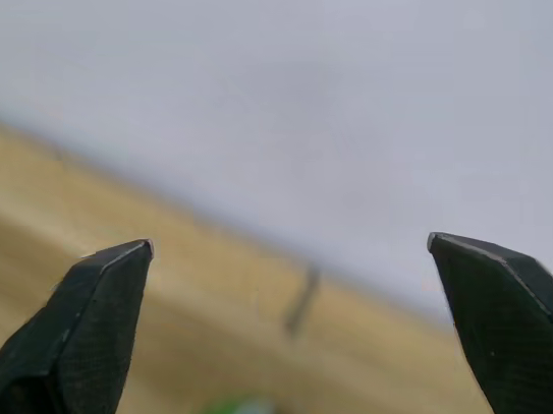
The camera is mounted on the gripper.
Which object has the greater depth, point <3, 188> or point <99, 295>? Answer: point <3, 188>
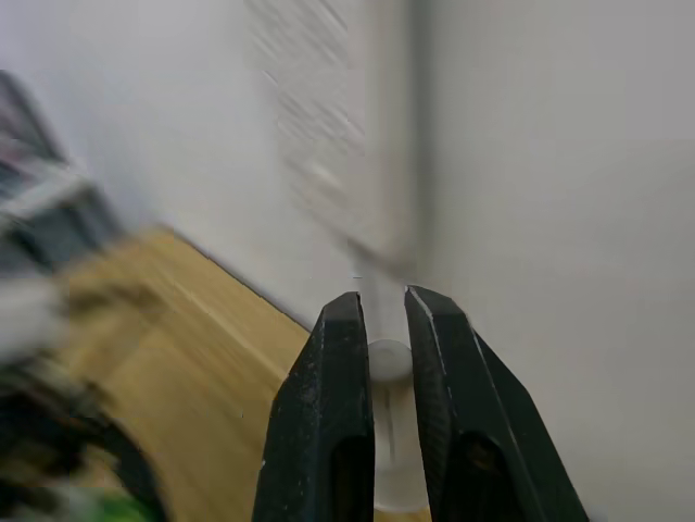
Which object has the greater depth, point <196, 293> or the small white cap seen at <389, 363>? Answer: point <196, 293>
